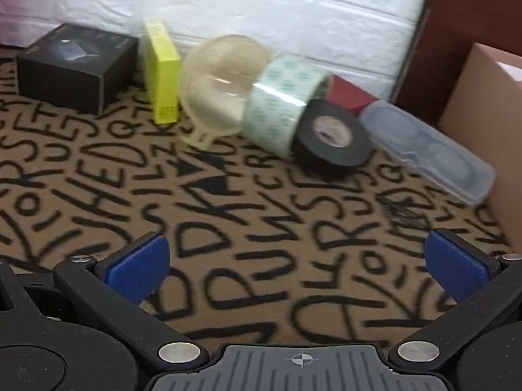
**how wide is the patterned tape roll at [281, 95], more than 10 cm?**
No.

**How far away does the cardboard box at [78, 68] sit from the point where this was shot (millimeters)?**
About 331 mm.

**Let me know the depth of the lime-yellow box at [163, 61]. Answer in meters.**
The camera is 0.336 m from the lime-yellow box at [163, 61].

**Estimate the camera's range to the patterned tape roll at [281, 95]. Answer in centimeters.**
It's 33.4 cm away.

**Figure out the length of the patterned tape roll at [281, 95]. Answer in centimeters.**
Around 8.3 cm long.

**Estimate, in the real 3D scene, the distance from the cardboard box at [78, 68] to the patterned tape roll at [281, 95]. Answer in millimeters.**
Roughly 189 mm in a straight line.

